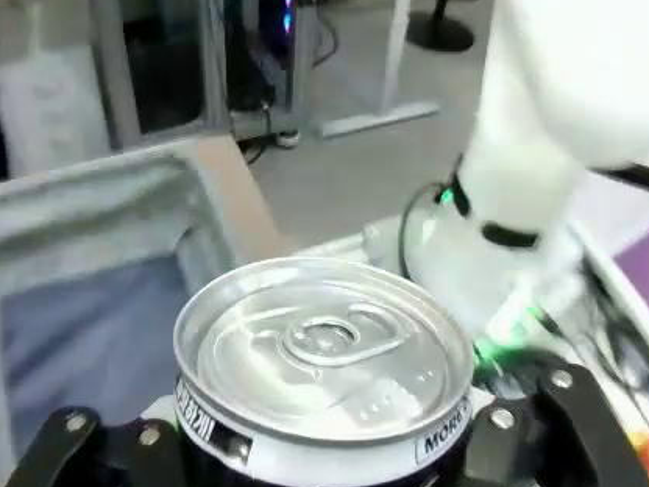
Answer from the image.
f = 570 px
Relative to the camera, is the spot at 376,50 nearer than the spot at 542,177?
Answer: no
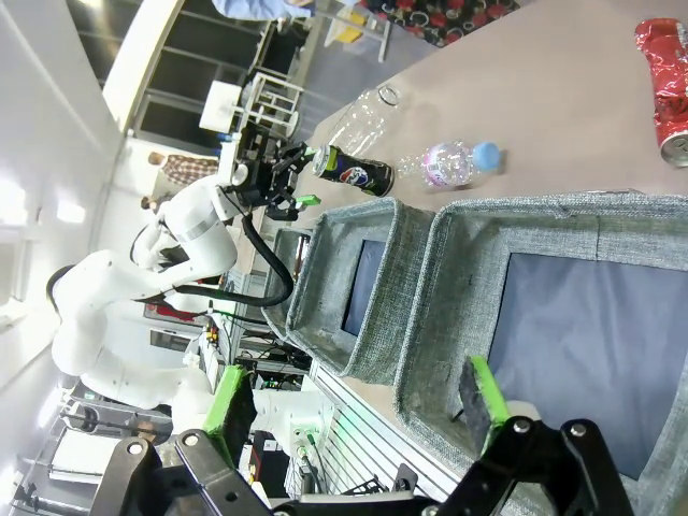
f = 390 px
Relative to the camera, is the spot at 283,352 nearer than the spot at 404,240?
Answer: no
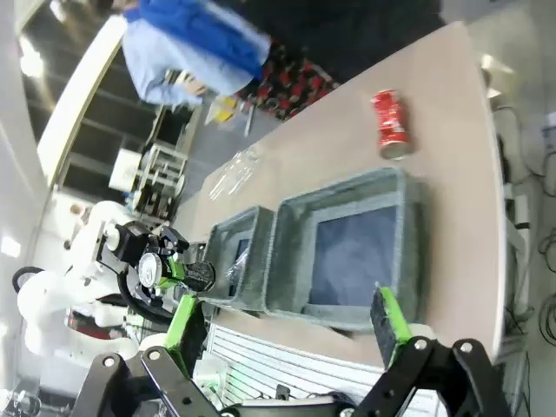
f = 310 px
Relative to the camera, is the spot at 459,189 nearer than the spot at 194,56?
Answer: yes
